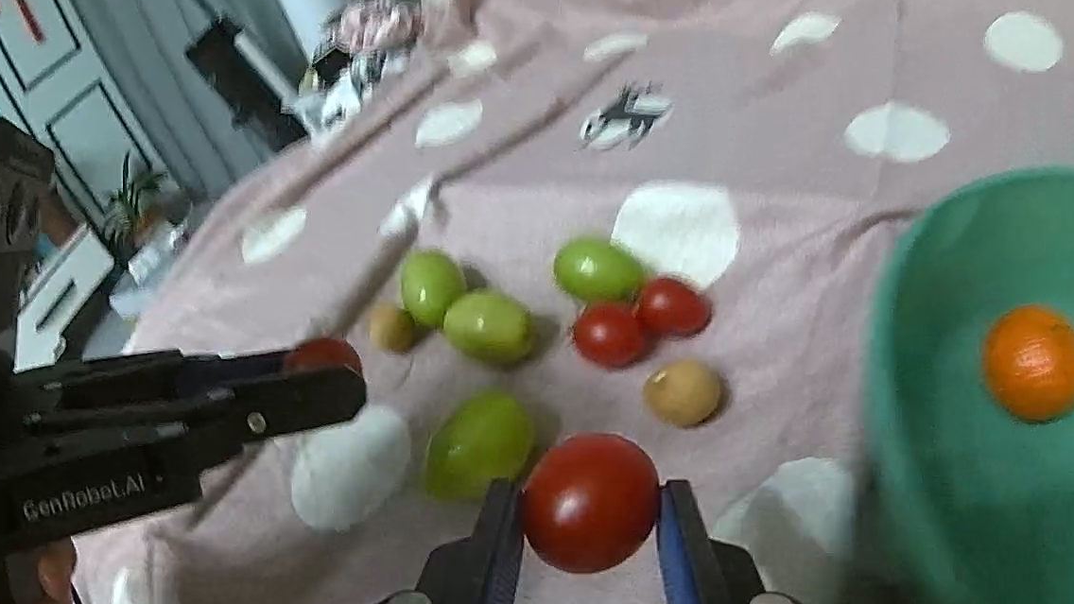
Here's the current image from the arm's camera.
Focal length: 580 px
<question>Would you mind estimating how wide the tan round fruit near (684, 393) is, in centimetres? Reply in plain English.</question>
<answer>The real width of the tan round fruit near (684, 393) is roughly 2.7 centimetres.</answer>
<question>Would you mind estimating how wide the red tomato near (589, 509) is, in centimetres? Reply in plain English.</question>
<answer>The real width of the red tomato near (589, 509) is roughly 2.8 centimetres.</answer>
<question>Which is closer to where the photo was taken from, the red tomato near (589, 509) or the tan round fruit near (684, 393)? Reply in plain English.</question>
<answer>In this photo, of the red tomato near (589, 509) and the tan round fruit near (684, 393), the one closer to the camera is the red tomato.</answer>
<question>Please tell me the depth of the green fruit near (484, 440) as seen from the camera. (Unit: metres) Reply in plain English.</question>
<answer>The green fruit near (484, 440) sits 0.212 metres from the camera.</answer>
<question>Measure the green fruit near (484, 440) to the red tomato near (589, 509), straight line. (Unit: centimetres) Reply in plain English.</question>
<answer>Measured point to point, the green fruit near (484, 440) and the red tomato near (589, 509) are 11.2 centimetres apart.</answer>
